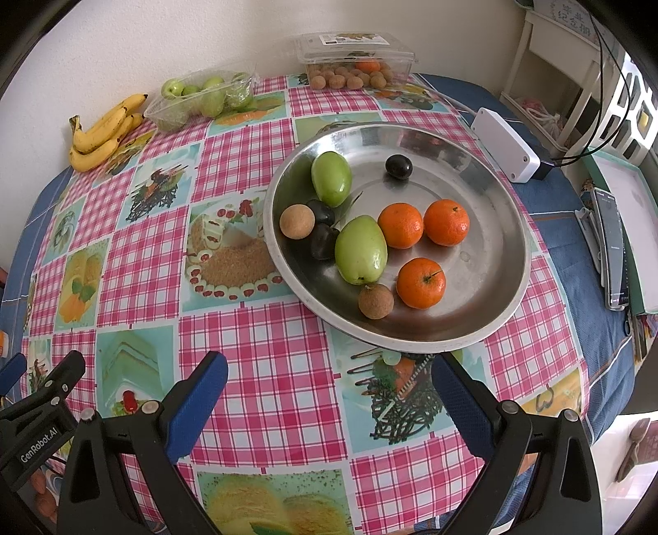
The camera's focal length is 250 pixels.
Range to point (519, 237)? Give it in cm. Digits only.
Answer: 17.5
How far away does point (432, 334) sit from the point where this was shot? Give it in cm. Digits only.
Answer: 15.7
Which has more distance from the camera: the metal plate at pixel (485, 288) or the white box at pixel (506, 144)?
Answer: white box
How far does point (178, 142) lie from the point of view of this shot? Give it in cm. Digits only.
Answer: 27.8
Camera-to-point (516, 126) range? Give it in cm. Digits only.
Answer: 30.2
